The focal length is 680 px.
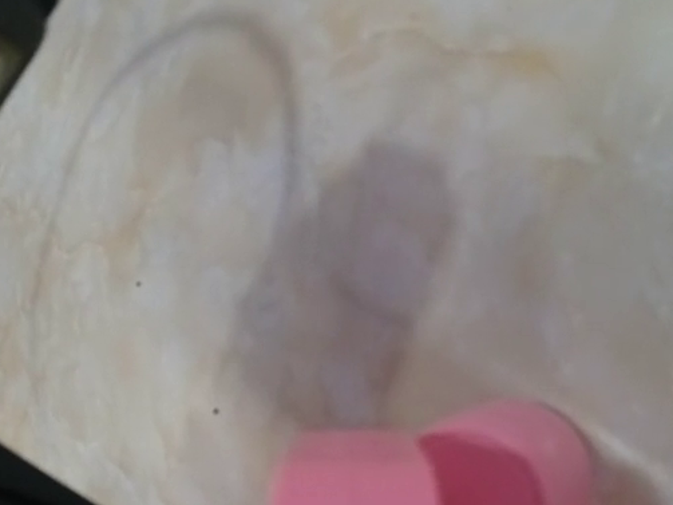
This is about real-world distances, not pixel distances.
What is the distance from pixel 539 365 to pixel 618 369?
1.6 cm

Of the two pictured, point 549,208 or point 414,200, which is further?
point 414,200

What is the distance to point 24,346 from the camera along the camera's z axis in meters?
0.291

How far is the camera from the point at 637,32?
0.120m

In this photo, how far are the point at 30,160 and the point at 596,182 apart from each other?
10.42 inches

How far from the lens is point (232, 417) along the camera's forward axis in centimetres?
18.8

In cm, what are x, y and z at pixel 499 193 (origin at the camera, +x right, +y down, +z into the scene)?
(3.4, -1.2, 13.8)

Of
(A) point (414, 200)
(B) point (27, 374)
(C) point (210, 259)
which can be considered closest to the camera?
(A) point (414, 200)

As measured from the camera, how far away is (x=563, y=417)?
12.4 cm

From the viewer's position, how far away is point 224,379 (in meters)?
0.192

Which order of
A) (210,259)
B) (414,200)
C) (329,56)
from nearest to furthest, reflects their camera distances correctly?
(414,200) → (329,56) → (210,259)

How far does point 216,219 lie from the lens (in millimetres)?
201

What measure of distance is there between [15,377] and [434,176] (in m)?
0.237

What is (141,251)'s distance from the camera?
22.8 centimetres

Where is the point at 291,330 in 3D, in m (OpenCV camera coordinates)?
(-0.012, 0.020, 0.175)

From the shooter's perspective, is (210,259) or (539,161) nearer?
(539,161)

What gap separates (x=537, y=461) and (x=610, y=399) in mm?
29

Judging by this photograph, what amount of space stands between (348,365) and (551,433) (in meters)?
0.061

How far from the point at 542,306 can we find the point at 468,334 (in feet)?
0.058

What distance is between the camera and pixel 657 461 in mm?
111

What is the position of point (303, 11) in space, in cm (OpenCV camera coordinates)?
(-0.9, -6.6, 18.3)

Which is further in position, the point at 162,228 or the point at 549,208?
the point at 162,228

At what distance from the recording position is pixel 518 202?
5.31 inches
